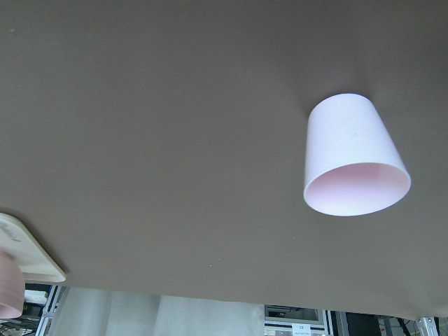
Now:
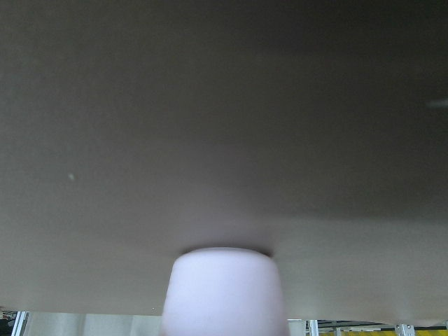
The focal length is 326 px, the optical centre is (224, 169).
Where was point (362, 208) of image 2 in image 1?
[433, 38]
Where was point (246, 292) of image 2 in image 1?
[363, 109]
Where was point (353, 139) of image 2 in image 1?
out of view
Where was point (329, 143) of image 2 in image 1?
out of view
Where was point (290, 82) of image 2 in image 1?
out of view
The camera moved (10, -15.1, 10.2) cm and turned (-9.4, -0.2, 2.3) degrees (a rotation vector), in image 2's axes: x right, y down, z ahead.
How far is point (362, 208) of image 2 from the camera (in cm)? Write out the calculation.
Same point in image 1: (433, 38)
Lens distortion: small
With the camera's turn undone = (433, 38) rotated by (9.4, 0.2, -2.3) degrees = (446, -39)
Parallax in y = -39 - 208 = -247 px
Pixels from centre = -39 - 169 = -208 px
Depth = (focal length · move down - pixels from centre · move ahead) / parallax = (326 · (-15.1) - (-208) · 10.2) / (-247) = (-4922.6 - (-2121.6)) / (-247) = -2801 / (-247) = 11.3 cm
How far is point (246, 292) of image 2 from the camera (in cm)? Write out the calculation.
Same point in image 1: (363, 109)
Lens distortion: small
With the camera's turn undone = (363, 109) rotated by (9.4, 0.2, -2.3) degrees = (367, 45)
Parallax in y = 45 - 292 = -247 px
Pixels from centre = 45 - 169 = -124 px
Depth = (focal length · move down - pixels from centre · move ahead) / parallax = (326 · (-15.1) - (-124) · 10.2) / (-247) = (-4922.6 - (-1264.8)) / (-247) = -3657.8 / (-247) = 14.8 cm
